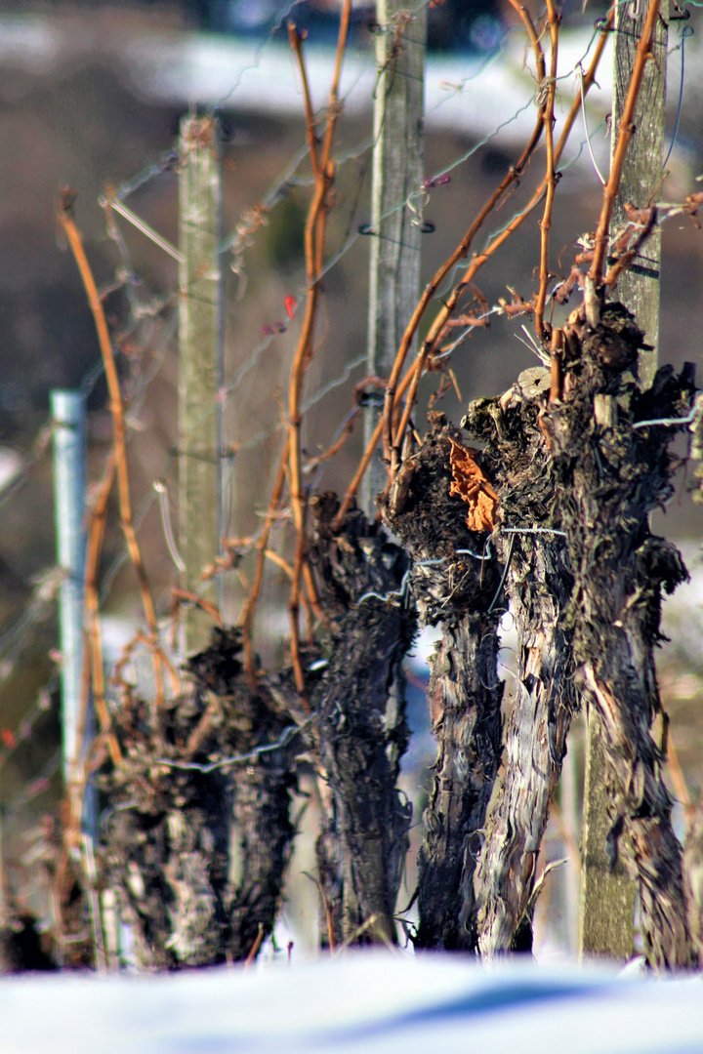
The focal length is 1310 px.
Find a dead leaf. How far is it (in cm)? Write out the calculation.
Location: (472, 487)
Edges: (450, 436), (487, 529)
Apparent size = √((487 - 450)² + (529 - 436)²) = 100 px
Real size ≈ 9.9 cm
Depth = focal length · real size / apparent size = 1310 · 9.9 / 100 = 129.7 cm
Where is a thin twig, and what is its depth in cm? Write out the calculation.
Location: (120, 431)
Edges: (65, 195), (162, 701)
Apparent size = √((162 - 65)² + (701 - 195)²) = 515 px
Real size ≈ 70.7 cm
Depth = focal length · real size / apparent size = 1310 · 70.7 / 515 = 179.8 cm
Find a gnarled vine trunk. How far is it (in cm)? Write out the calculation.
Location: (621, 589)
Edges: (605, 310), (652, 963)
Apparent size = √((652 - 605)² + (963 - 310)²) = 655 px
Real size ≈ 59.4 cm
Depth = focal length · real size / apparent size = 1310 · 59.4 / 655 = 118.8 cm
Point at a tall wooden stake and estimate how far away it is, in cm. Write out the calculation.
Location: (199, 364)
Edges: (195, 650), (199, 119)
Apparent size = √((199 - 195)² + (650 - 119)²) = 531 px
Real size ≈ 73.8 cm
Depth = focal length · real size / apparent size = 1310 · 73.8 / 531 = 182.1 cm
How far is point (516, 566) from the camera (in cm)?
124.7
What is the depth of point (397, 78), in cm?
150.5
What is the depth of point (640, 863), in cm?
117.6
